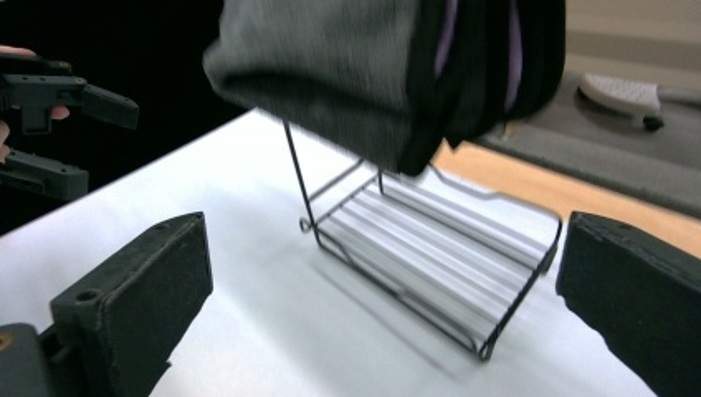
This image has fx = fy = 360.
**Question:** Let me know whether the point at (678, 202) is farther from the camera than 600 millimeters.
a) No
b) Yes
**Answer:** b

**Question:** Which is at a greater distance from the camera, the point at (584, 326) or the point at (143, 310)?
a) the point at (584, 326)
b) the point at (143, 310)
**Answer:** a

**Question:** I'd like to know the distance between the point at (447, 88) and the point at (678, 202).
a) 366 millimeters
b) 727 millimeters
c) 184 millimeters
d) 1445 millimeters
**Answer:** d

